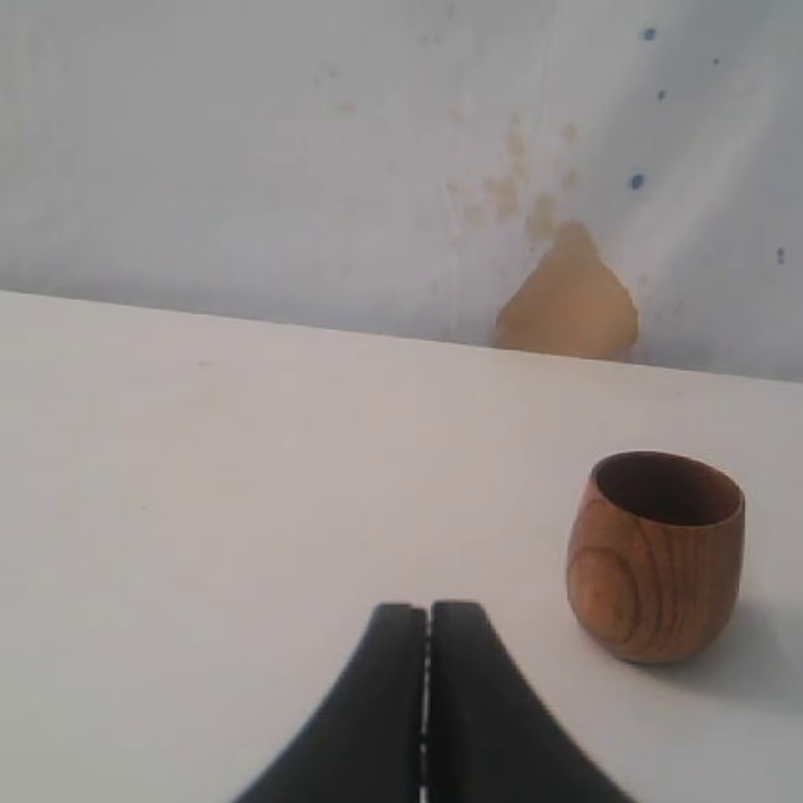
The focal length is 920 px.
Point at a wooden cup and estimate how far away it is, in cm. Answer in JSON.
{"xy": [659, 525], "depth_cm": 37.1}
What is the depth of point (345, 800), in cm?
7.2
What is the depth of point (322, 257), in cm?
76.6
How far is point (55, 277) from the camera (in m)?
0.815
